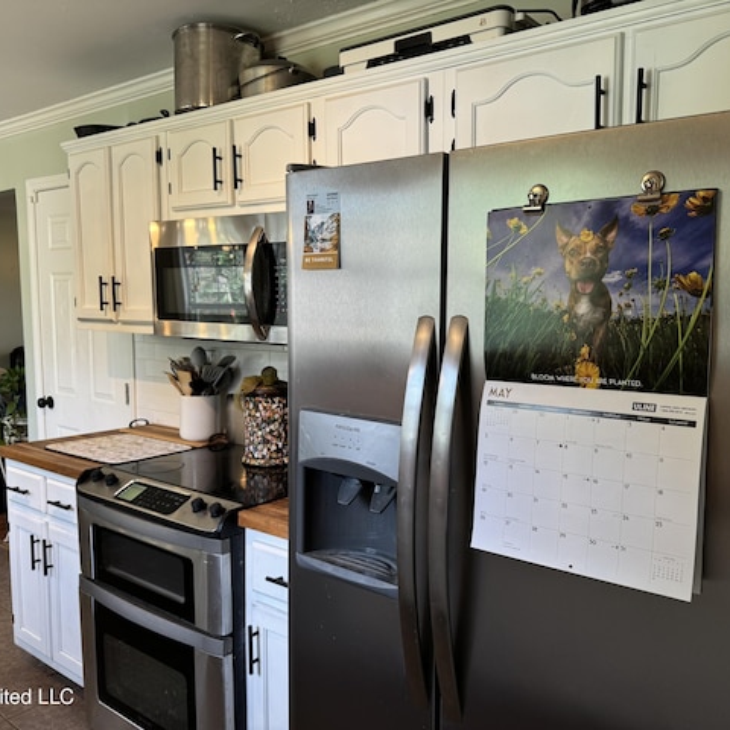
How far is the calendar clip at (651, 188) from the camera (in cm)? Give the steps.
Edges: (652, 170), (652, 201)
True span ≈ 4.6 cm
Span in the image = 201 − 170 = 31 px
Focal length ≈ 660 px
Distance = focal length × true span / span in the image = 660 × 4.6 / 31 = 97.9 cm
